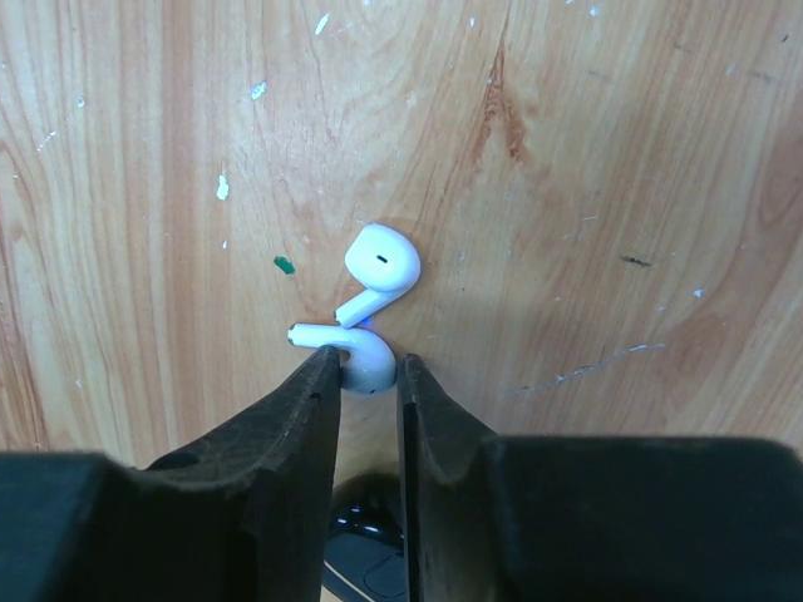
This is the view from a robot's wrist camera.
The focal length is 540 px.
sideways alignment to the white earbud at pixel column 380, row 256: 0.004 m to the right
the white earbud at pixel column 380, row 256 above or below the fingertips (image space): above
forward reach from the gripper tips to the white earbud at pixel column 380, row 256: 0.010 m
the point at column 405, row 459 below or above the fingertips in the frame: below
